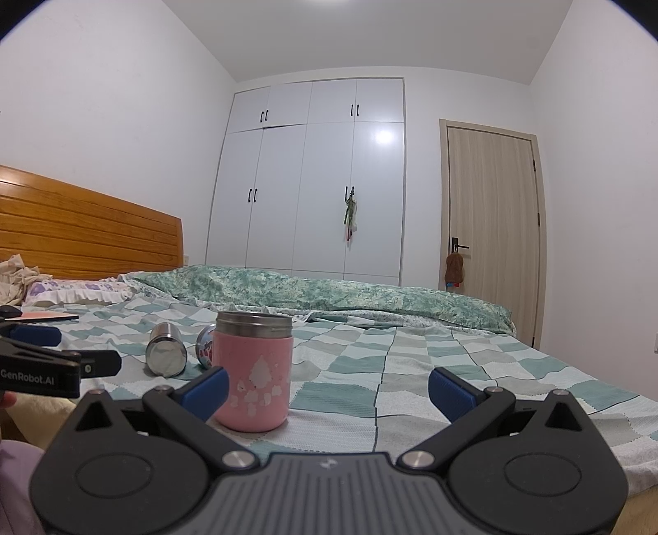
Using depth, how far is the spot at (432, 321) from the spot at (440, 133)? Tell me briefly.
Estimated: 1.95 m.

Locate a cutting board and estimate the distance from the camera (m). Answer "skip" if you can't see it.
skip

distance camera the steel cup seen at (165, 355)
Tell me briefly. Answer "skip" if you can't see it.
0.38 m, roughly.

